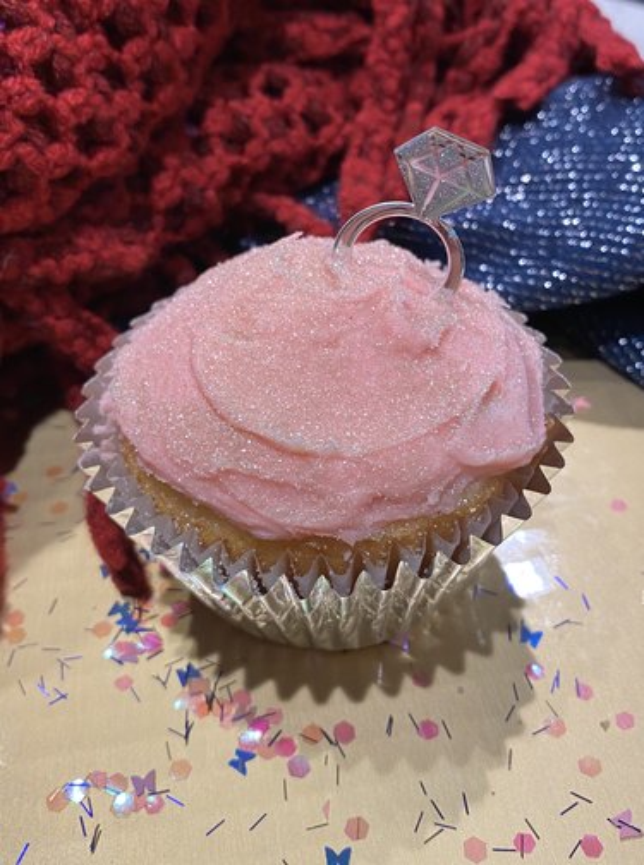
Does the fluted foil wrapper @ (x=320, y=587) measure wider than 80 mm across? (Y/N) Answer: N
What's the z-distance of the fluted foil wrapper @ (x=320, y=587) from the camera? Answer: I'd estimate 210 mm.
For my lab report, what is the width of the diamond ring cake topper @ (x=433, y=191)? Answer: It measures about 19 mm.
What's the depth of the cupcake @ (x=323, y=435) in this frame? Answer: Somewhere near 200 mm.
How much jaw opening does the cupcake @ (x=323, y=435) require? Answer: Just about 73 mm.
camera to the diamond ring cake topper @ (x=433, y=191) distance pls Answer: I'd say 199 mm.
